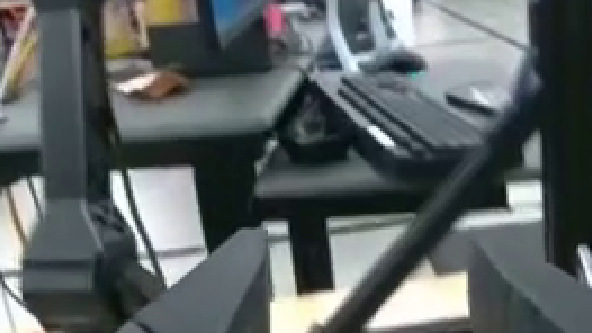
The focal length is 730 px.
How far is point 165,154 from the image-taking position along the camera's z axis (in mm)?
914

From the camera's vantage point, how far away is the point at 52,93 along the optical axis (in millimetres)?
531

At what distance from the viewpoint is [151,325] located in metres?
0.074

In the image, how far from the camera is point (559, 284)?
0.087 metres

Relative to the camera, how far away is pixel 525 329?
0.084 m

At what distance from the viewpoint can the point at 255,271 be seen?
0.296 ft

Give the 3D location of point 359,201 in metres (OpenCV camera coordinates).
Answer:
(0.083, 0.044, 0.954)

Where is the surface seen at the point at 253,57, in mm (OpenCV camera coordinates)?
(-65, -170, 1127)

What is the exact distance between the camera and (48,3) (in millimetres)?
519

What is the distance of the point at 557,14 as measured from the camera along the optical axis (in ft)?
1.421

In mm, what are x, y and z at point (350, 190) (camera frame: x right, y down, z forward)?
(71, 30, 951)

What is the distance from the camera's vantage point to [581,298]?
8.3 cm
